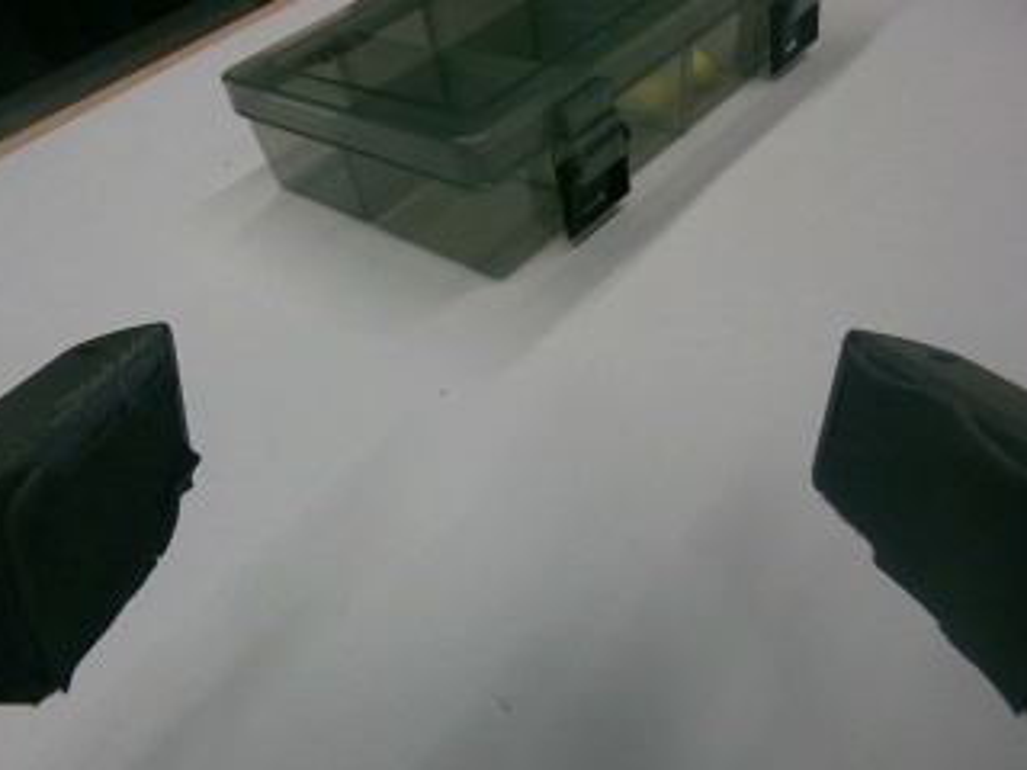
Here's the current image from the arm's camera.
Checking: how far is the box at pixel (463,120) from the black latch at pixel (592,133), in millimeters? No need to be exact. Just the number.
37
In this picture, how far from the camera is the box, in millimeters? No need to be exact. Just the number.
185
what length is the black latch at pixel (592,133)
(Unit: millimeters) No need to be exact. Just the number.
41
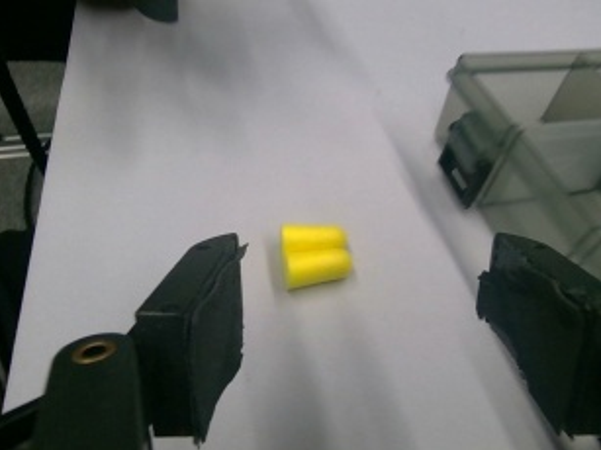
Checking: how far is the small yellow cylinder at pixel (322,267) from the small yellow foam earplug at pixel (312,243), in millimeters? No need to be exact. Just the number.
10
In this picture, how far from the camera is the small yellow cylinder at pixel (322,267), in millimeters? No need to be exact. Just the number.
148
what length is the small yellow cylinder at pixel (322,267)
(Unit: millimeters) No need to be exact. Just the number.
24
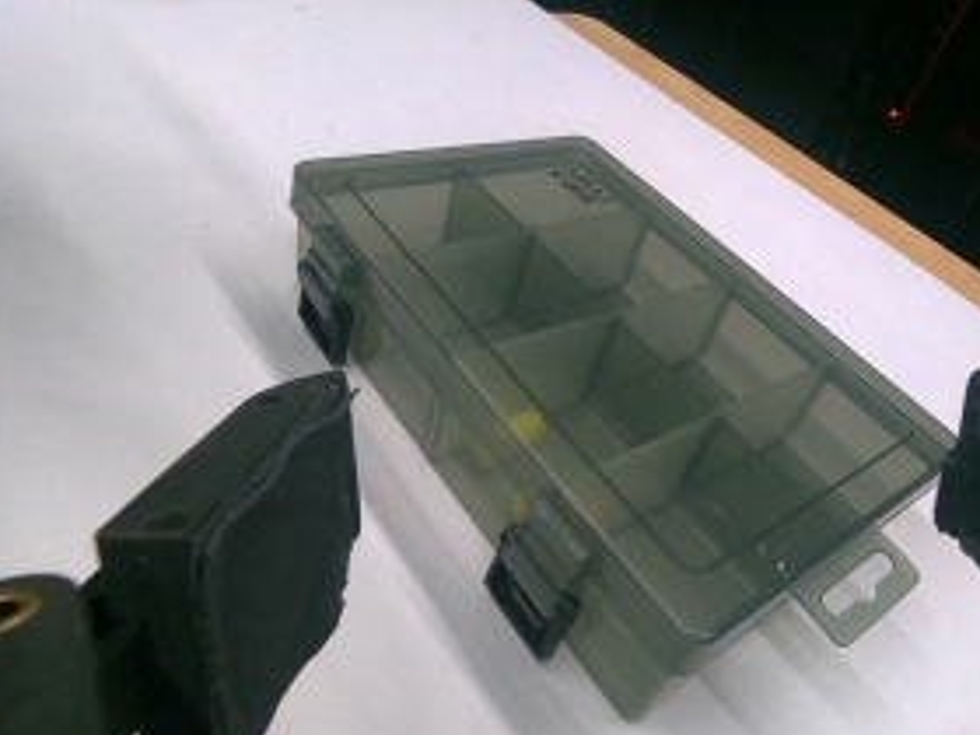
In this picture, how far from the camera is the box, in millimeters? No need to be exact. Just the number.
221
what length is the box
(Unit: millimeters) No need to be exact. Just the number.
215
